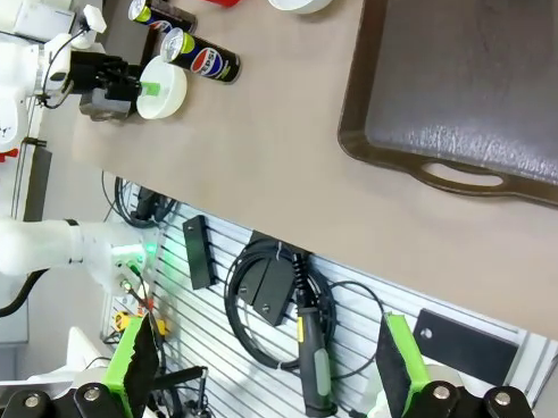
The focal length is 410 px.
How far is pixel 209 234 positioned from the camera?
2.758 feet

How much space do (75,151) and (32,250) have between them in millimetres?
338

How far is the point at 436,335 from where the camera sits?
51.7cm

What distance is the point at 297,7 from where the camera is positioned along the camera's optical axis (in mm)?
480

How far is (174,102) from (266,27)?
20.9cm

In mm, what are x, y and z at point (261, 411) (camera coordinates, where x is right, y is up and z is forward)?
(-29, -384, 718)

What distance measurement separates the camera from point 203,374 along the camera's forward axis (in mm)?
724

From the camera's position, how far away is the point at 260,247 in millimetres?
720

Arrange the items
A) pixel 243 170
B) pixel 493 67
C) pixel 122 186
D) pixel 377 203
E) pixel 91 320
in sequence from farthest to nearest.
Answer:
pixel 91 320 > pixel 122 186 > pixel 243 170 > pixel 377 203 > pixel 493 67

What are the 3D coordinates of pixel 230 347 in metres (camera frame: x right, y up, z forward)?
(-0.095, -0.273, 0.782)

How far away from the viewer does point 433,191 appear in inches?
16.02

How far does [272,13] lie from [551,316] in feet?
1.742

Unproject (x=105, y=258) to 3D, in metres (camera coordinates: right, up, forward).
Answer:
(-0.410, -0.118, 0.913)

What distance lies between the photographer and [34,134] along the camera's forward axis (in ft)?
11.844

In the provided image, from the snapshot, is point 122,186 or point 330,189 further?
point 122,186

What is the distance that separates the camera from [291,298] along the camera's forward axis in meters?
0.693

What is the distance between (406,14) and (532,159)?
21.8 cm

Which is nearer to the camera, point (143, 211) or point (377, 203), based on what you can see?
point (377, 203)

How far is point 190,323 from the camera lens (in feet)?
2.822

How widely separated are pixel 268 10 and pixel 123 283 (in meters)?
0.701

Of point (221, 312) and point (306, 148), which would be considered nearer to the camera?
point (306, 148)

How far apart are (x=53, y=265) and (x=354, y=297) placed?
2.097 feet

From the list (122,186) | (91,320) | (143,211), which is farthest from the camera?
(91,320)
